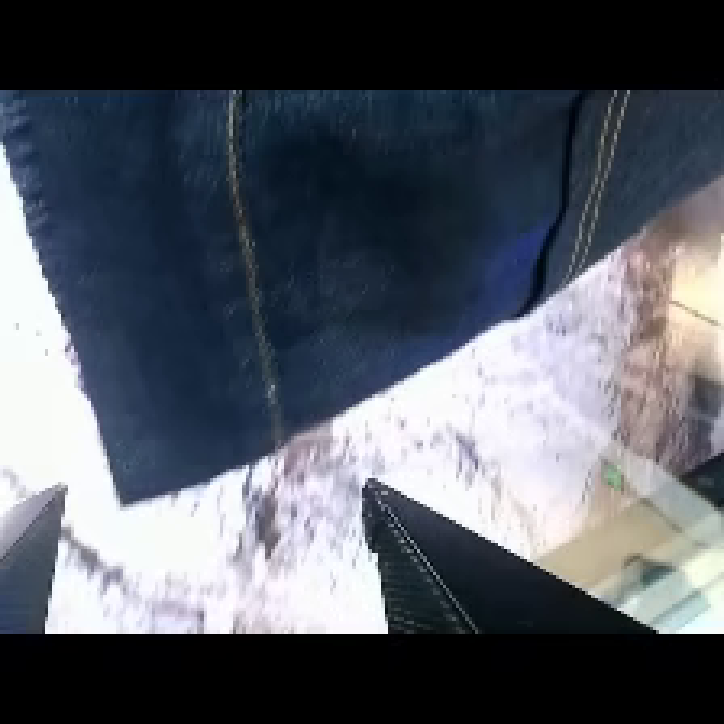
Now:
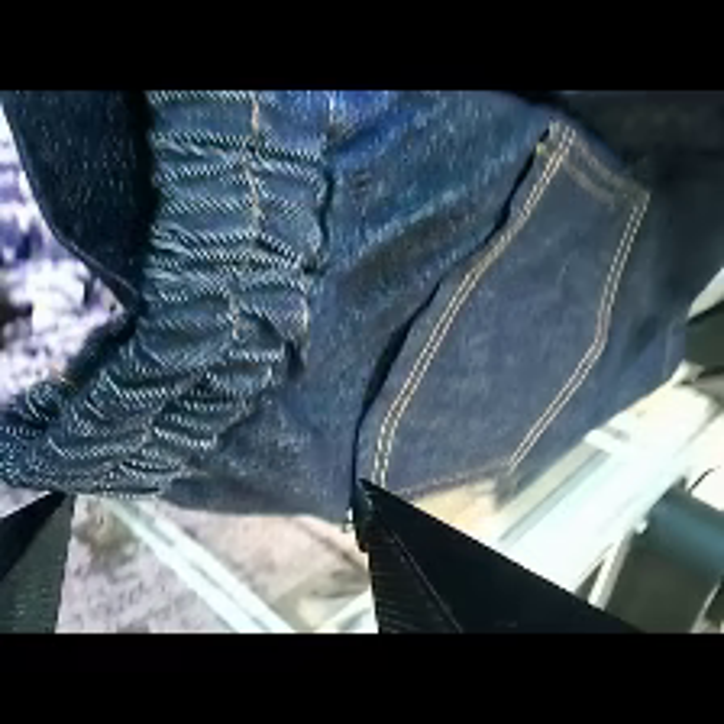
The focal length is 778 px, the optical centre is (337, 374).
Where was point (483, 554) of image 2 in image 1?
on the gripper
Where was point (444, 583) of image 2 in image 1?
on the gripper
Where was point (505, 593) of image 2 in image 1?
on the gripper
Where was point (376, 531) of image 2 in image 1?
on the gripper
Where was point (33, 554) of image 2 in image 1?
on the gripper
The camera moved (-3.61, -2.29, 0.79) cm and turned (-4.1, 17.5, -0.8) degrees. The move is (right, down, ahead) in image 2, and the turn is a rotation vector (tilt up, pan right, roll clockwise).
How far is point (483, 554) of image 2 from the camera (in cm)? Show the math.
Match in image 1: it moves with the camera, so can't triangulate
Depth ~ 12.6 cm
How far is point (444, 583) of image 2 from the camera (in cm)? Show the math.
Match in image 1: it moves with the camera, so can't triangulate
Depth ~ 11.8 cm
